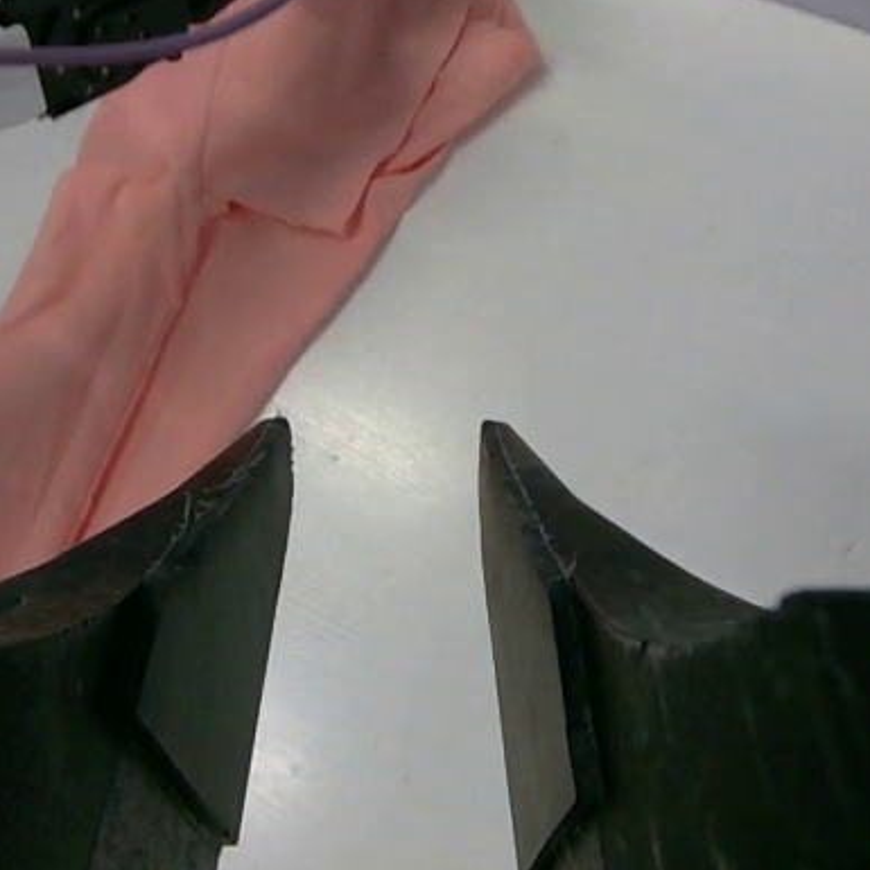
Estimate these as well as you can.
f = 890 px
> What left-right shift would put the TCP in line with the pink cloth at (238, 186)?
108 millimeters to the left.
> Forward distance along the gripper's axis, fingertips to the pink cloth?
~344 millimeters.
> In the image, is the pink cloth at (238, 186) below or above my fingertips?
Above.
